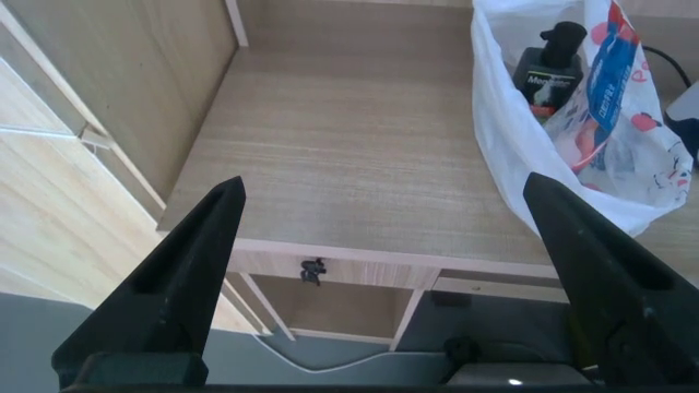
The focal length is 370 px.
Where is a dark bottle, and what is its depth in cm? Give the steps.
Position in the image: (552, 70)
Endpoints: (534, 47), (574, 87)
Apparent span = sqrt((574 - 534)^2 + (87 - 47)^2) = 57 px
Real span ≈ 6.0 cm
Distance from the camera = focal length * real span / apparent span = 370 * 6.0 / 57 = 38.9 cm
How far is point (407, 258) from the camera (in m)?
0.37
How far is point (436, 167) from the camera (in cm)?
42.5
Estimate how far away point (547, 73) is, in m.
0.38
